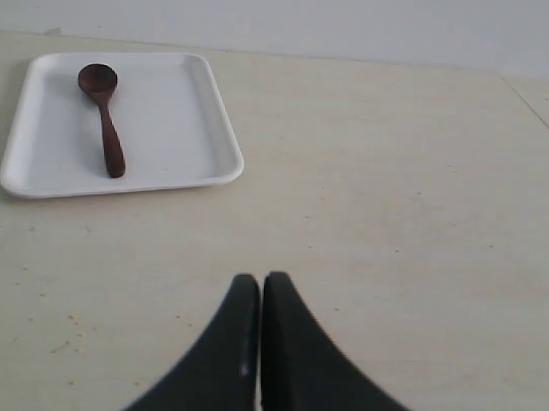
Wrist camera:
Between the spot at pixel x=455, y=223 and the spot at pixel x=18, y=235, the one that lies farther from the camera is the spot at pixel x=455, y=223.
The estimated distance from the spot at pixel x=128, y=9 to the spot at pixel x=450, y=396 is 21.4 inches.
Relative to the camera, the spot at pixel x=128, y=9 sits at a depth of 23.9 inches.
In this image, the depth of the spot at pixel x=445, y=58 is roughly 26.2 inches.
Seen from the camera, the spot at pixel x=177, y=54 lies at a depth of 23.5 inches.
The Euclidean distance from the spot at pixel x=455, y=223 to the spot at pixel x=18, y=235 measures 13.5 inches.
